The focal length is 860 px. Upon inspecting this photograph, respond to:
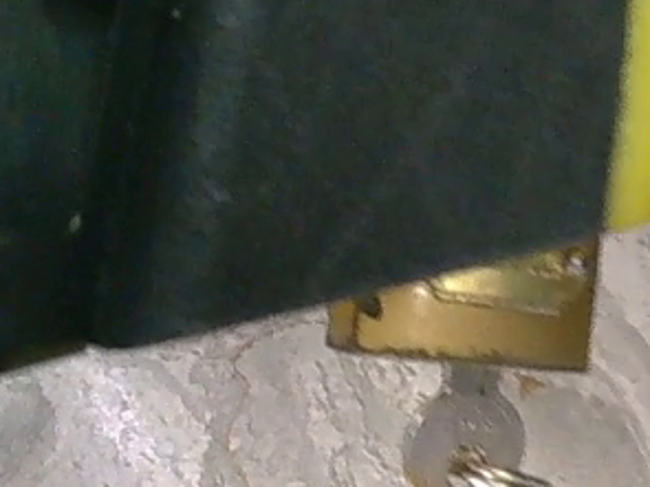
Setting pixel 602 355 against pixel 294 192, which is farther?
pixel 602 355

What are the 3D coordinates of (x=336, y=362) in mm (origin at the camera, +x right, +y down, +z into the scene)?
(2, 24, 172)

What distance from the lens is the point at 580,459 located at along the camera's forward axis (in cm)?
15.6

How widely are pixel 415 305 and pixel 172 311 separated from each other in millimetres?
42

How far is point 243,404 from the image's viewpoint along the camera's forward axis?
17.6 cm

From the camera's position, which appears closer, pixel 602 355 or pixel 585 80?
pixel 585 80

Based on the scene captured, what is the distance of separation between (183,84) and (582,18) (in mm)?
30

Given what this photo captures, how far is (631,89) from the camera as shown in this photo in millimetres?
63

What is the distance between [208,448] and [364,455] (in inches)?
1.29

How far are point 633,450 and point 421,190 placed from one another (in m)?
0.12

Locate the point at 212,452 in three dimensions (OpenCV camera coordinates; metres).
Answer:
(-0.023, 0.043, 0.176)

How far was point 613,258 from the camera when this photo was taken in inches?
6.39

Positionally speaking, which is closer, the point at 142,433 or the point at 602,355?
the point at 602,355

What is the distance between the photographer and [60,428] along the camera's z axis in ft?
0.61

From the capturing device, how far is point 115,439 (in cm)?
18.2

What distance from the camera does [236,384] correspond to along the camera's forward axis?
0.582ft

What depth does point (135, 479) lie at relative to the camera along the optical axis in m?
0.18
